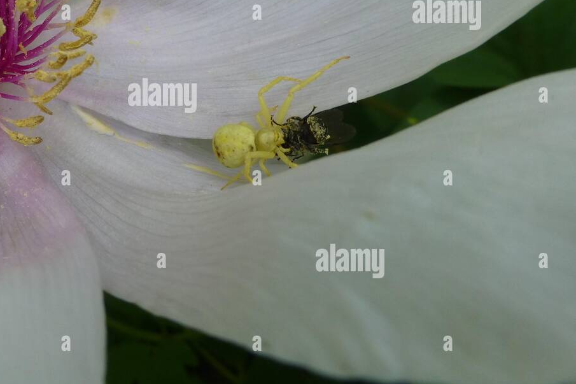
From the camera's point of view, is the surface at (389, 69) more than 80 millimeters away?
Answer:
yes
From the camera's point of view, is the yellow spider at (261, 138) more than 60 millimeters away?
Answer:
yes
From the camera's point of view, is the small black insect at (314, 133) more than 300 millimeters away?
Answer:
no
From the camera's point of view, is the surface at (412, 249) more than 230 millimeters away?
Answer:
no
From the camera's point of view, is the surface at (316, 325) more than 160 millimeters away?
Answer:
no
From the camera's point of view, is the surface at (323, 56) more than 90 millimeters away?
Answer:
yes
